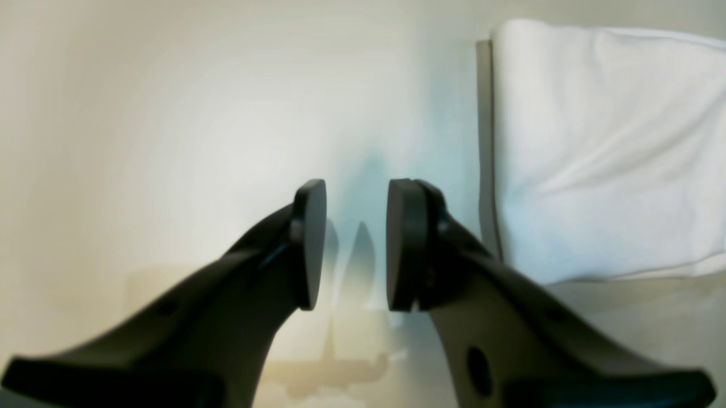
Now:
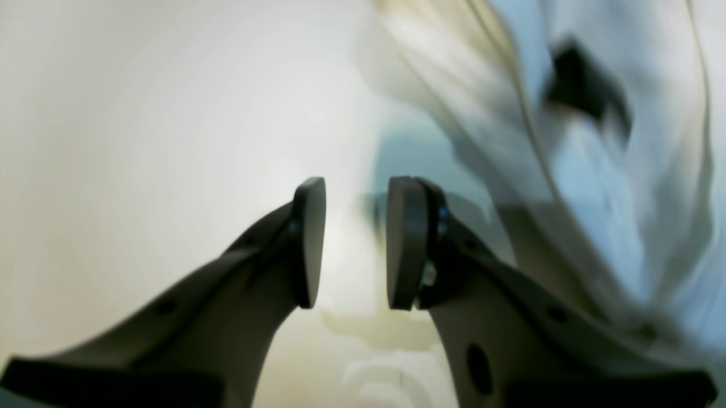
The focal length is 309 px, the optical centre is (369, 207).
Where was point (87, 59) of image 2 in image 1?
[80, 143]
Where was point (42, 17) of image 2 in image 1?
[39, 96]
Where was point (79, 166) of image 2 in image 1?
[30, 244]
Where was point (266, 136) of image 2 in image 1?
hidden
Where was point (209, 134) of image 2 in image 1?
[197, 229]
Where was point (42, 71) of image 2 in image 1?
[19, 145]
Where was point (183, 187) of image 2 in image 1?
[154, 276]
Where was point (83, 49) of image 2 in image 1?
[79, 134]
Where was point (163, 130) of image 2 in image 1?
[147, 219]
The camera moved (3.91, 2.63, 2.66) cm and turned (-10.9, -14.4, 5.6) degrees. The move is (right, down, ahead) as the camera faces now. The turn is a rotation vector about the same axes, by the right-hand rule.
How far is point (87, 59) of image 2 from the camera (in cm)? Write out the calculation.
Match in image 1: (80, 143)
Lens distortion: small
Corrected for the turn = (80, 143) rotated by (10.9, 14.4, -5.6) degrees = (185, 118)
Parallax in x = 185 - 87 = 98 px
Pixels from centre = 185 - 369 = -184 px
Depth = (focal length · move right - pixels from centre · move ahead) / parallax = (309 · 3.91 - (-184) · 2.66) / 98 = (1208.19 - (-489.44)) / 98 = 1697.63 / 98 = 17.3 cm
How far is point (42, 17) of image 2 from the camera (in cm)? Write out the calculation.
Match in image 1: (39, 96)
Lens distortion: too large to triangulate
Estimated depth ≈ 16.5 cm
